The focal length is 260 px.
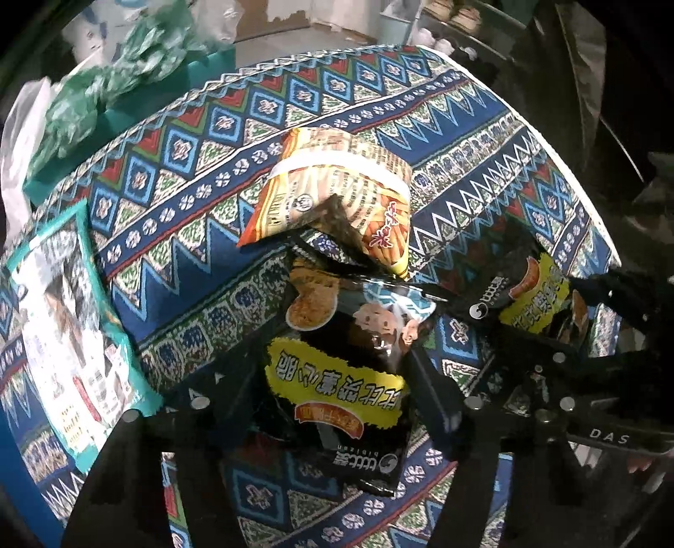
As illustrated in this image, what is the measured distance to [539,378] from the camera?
90mm

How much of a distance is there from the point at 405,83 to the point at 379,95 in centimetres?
3.6

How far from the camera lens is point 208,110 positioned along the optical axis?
13.2 centimetres

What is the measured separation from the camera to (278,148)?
14.1 cm

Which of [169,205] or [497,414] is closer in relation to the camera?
[497,414]

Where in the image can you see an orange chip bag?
(337, 194)

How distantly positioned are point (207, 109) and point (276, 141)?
6.1 centimetres

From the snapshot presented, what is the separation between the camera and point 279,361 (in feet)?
0.308

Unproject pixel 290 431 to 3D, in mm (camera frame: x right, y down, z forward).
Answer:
(-18, 59, 89)

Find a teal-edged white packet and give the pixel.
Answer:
[71, 337]

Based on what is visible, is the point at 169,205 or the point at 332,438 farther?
the point at 169,205

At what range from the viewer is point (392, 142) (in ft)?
0.522

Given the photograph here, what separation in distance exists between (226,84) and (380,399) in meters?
0.221

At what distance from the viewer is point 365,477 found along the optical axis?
81mm

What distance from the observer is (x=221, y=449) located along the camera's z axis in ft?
0.196

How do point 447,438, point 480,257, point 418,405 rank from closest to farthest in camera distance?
point 447,438 → point 418,405 → point 480,257

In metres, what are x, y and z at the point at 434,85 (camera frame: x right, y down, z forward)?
(0.091, -0.182, 0.172)

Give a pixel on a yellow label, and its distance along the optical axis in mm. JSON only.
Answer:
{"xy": [341, 380], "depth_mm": 91}

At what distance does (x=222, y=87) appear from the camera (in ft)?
0.448

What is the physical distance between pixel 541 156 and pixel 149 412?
345mm

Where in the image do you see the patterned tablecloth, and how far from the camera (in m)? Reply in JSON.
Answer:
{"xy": [211, 270], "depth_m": 0.118}
